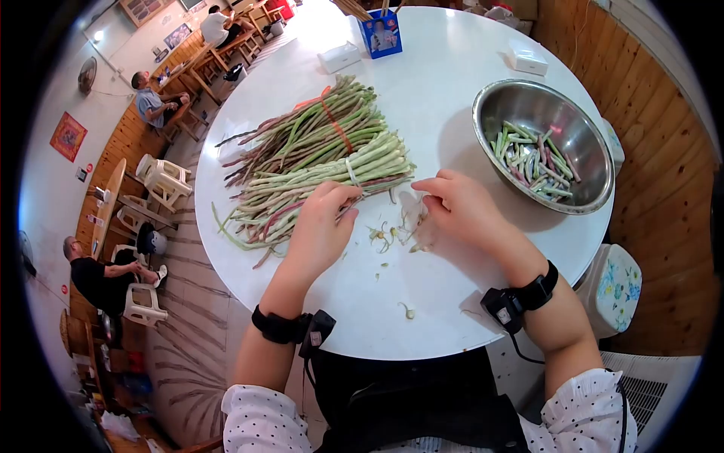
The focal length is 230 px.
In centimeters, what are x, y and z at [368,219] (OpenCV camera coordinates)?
(-1.0, -0.7, 37.4)

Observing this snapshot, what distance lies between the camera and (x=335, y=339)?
32.3cm

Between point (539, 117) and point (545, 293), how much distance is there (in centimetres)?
29.6

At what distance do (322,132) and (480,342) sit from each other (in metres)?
0.42

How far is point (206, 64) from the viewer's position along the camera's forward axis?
7.436ft

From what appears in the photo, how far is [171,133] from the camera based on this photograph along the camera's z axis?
2.23m

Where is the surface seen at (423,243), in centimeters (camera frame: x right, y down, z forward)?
(7.2, 3.0, 33.9)

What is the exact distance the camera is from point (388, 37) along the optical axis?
18.72 inches

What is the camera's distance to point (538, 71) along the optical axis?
40.7 cm

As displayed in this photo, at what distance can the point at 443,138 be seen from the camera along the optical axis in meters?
0.40

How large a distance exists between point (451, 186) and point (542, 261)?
0.15 meters

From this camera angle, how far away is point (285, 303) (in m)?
0.24

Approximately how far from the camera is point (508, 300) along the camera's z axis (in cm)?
24.5

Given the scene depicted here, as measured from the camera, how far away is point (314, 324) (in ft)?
0.88

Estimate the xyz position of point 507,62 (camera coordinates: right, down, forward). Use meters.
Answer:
(0.359, -0.436, 0.438)
